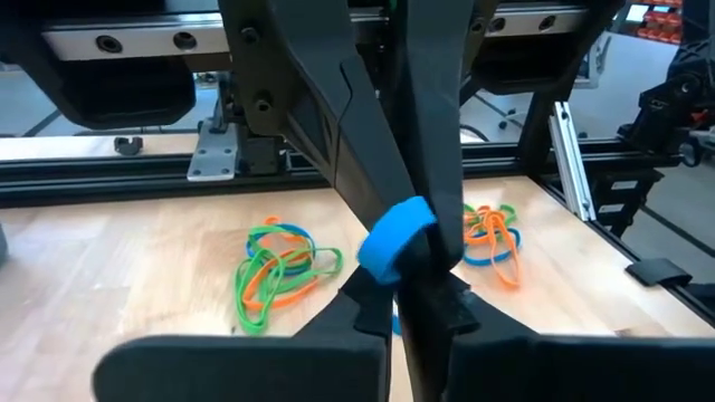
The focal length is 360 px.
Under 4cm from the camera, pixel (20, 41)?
Nope.
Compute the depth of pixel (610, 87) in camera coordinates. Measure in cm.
272.8
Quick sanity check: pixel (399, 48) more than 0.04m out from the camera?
Yep.
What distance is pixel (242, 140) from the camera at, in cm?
40.1
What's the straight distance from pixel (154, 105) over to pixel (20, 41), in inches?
1.4
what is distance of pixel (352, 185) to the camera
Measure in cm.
8.7
